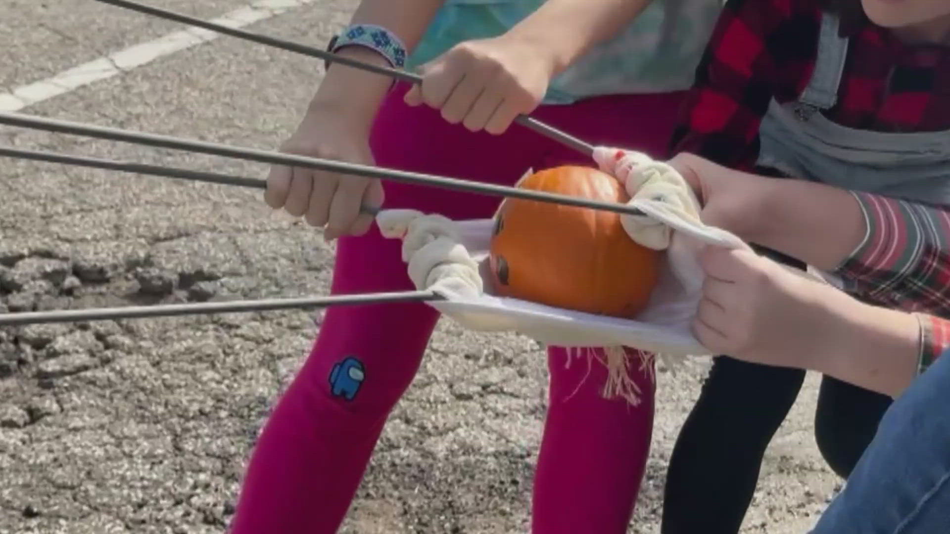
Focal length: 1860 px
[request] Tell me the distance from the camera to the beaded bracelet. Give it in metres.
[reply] 1.4 m.
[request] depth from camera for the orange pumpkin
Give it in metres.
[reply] 1.3 m.
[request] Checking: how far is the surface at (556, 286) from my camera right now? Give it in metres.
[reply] 1.3 m.
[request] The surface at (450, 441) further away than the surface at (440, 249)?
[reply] Yes.
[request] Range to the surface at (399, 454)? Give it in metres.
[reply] 2.0 m.
